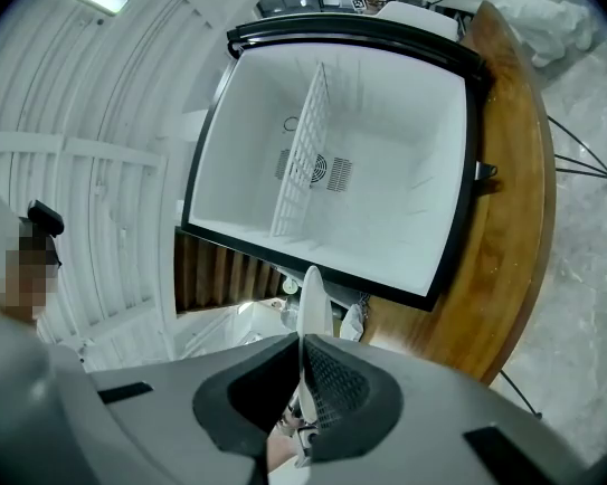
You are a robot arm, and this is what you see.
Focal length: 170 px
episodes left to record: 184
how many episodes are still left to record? There are 184 episodes left to record.
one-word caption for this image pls Cooler
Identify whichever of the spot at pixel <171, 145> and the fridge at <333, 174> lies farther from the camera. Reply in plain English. Of the spot at pixel <171, 145> and the fridge at <333, 174>, the more distant from the viewpoint is the spot at pixel <171, 145>.
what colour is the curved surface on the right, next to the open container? It's a warm orange-brown wood colour.
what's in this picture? A wide-angle view past a gripper into an open, empty white container with a slotted divider, sitting on a wooden surface.
